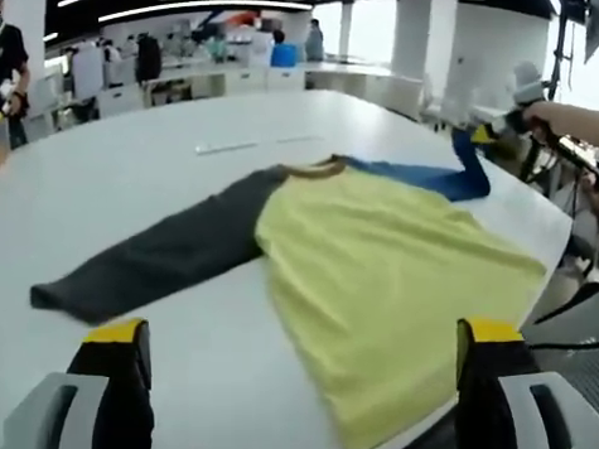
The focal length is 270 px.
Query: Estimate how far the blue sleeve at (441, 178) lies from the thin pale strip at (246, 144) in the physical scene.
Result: 420 millimeters
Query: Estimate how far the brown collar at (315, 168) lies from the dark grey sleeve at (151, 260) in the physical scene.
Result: 310 millimeters
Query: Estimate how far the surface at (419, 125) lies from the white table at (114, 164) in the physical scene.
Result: 913 millimeters
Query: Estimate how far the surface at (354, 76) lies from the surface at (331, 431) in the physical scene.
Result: 3272 millimeters
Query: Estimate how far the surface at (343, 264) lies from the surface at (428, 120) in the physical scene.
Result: 3485 millimeters
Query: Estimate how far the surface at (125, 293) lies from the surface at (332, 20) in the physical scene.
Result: 6887 millimeters
